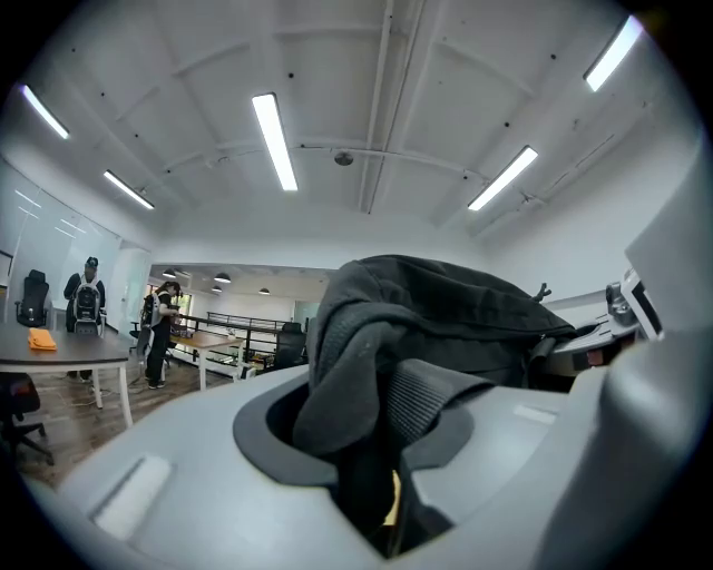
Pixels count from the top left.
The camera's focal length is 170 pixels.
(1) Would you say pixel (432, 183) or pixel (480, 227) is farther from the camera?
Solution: pixel (480, 227)
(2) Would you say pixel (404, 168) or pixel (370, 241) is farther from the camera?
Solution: pixel (370, 241)
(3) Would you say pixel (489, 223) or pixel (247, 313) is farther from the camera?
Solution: pixel (247, 313)
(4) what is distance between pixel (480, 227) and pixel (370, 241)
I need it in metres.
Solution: 2.61 meters
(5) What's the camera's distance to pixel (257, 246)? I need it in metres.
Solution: 3.11 meters
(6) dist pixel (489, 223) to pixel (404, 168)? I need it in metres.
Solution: 2.27 meters
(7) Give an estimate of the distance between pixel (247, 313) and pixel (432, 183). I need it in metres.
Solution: 6.18 meters
